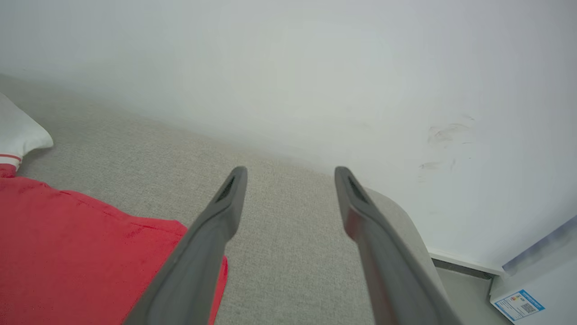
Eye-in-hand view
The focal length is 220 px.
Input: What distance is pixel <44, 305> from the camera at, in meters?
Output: 0.162
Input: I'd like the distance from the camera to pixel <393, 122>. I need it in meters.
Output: 0.520
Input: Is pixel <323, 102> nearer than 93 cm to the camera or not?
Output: yes
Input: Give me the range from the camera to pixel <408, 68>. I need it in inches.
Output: 18.0
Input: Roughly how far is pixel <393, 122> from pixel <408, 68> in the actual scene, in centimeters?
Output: 11.9
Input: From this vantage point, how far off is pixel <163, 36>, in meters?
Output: 0.474
